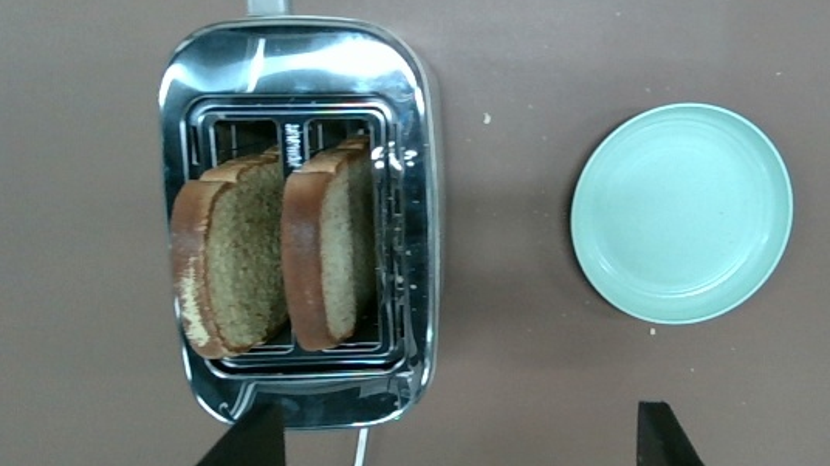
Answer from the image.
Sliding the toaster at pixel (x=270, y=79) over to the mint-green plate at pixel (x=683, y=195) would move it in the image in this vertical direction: down.
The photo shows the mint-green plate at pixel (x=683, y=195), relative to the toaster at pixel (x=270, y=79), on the right.
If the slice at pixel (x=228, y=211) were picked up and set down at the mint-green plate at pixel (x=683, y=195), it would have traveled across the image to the right.
